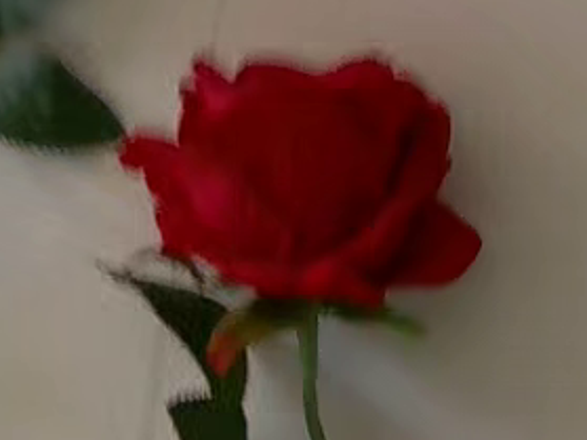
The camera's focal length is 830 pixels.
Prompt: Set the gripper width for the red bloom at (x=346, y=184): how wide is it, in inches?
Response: 2.9 inches.

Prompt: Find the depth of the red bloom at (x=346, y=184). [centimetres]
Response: 18.8 centimetres.

